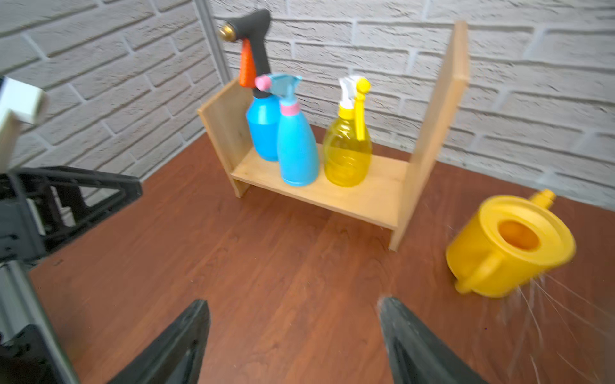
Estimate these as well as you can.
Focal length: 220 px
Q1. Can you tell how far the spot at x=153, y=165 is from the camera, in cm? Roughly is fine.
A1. 70 cm

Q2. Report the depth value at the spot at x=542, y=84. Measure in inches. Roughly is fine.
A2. 15 in

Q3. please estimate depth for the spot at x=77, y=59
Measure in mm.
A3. 480 mm

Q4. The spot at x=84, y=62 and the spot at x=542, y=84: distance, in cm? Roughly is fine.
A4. 93 cm

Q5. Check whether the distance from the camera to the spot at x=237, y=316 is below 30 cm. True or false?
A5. false

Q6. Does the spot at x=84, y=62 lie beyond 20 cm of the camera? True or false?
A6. true

